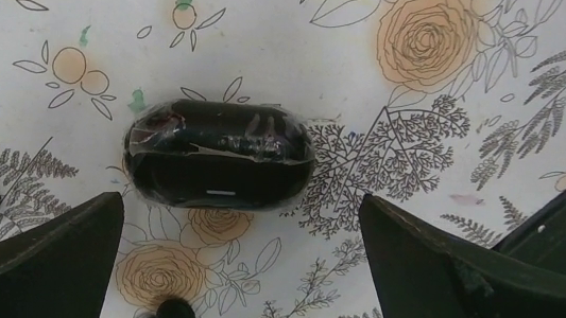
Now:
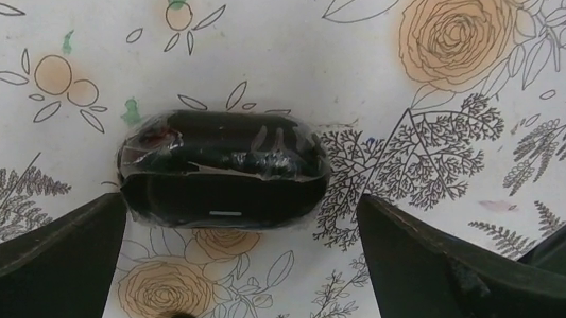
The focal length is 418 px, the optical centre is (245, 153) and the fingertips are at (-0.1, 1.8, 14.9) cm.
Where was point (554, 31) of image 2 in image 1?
[511, 41]
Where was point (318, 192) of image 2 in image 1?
[303, 175]
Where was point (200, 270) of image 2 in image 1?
[193, 255]
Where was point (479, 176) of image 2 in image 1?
[449, 171]
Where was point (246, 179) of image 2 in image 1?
[240, 161]
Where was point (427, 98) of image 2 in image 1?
[402, 97]
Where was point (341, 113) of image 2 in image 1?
[325, 109]
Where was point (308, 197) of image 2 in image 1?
[295, 180]
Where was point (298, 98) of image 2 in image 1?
[288, 93]
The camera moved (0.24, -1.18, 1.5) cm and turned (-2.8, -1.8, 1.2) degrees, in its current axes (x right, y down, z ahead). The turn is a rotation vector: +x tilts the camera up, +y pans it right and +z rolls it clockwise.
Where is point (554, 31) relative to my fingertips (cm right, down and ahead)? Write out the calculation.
In image 1: (511, 41)
Lens distortion: small
Corrected for the turn = (511, 41) rotated by (2.8, 1.8, -1.2) degrees = (531, 10)
Parallax in x = 531 - 554 = -23 px
Pixels from centre = 531 - 245 = 286 px
Depth = (focal length * move right - pixels from centre * move ahead) / parallax = (418 * 0.24 - 286 * 1.5) / (-23) = (100.32 - 429) / (-23) = -328.68 / (-23) = 14.3 cm
Right of the camera ~ 10.8 cm
Down from the camera ~ -4.2 cm
Offset = (right, down, depth) - fingertips = (10.8, -4.2, 14.3) - (-0.1, 1.8, 14.9) = (10.9, -6.0, -0.6) cm
Between the fingers? no
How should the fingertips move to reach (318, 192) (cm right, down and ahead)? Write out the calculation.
In image 1: (303, 175)
Lens distortion: small
Corrected for the turn = (303, 175) rotated by (2.8, 1.8, -1.2) degrees = (317, 153)
Parallax in y = 153 - 192 = -39 px
Pixels from centre = 153 - 153 = 0 px
Depth = (focal length * move down - pixels from centre * move ahead) / parallax = (418 * (-1.18) - 0 * 1.5) / (-39) = (-493.24 - 0) / (-39) = -493.24 / (-39) = 12.6 cm
Right of the camera = (x - centre x) * depth / focal length = (318 - 245) * 12.6 / 418 = 2.2 cm
Down from the camera = (y - centre y) * depth / focal length = (192 - 153) * 12.6 / 418 = 1.2 cm
Offset = (right, down, depth) - fingertips = (2.2, 1.2, 12.6) - (-0.1, 1.8, 14.9) = (2.3, -0.6, -2.3) cm
Between the fingers? no
